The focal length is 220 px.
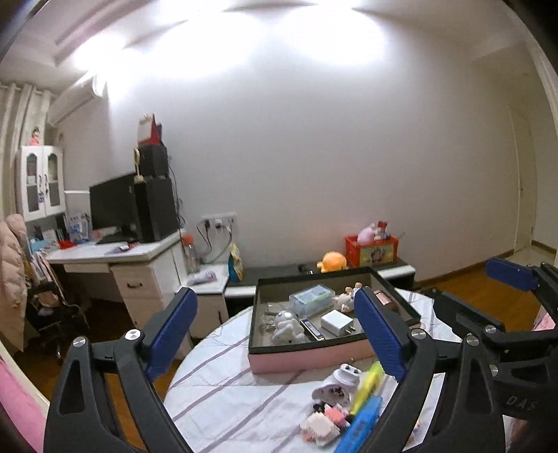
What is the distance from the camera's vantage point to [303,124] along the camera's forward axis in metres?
1.308

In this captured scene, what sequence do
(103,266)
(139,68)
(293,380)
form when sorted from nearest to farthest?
(293,380) → (103,266) → (139,68)

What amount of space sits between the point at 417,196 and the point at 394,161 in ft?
1.143

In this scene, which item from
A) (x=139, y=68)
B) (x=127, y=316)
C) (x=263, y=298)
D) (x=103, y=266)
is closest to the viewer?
(x=263, y=298)

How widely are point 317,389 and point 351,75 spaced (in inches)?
68.43

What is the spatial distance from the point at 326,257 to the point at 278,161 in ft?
2.204

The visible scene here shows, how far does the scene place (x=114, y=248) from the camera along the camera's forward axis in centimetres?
103.5

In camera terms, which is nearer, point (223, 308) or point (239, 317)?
point (239, 317)

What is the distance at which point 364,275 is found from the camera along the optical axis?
0.487m

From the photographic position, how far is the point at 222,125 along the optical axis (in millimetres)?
1289

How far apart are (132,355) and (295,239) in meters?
1.414

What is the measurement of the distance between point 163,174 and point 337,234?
3.983 ft

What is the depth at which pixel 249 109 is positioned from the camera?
1.275 m

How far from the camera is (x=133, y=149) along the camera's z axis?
129.0cm

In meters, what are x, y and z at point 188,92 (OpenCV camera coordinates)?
(-0.642, -0.967, 1.224)

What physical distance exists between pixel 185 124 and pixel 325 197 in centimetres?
109.2

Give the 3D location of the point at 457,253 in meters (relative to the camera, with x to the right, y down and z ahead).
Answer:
(1.736, 0.252, 1.542)

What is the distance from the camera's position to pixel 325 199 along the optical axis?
141.2 cm

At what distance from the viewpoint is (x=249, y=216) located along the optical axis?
1.417 m

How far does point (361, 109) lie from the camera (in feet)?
4.242

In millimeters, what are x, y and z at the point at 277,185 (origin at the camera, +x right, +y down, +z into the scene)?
(-9, -266, 1382)

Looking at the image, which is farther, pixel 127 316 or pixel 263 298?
pixel 127 316

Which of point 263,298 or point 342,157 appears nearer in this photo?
point 263,298
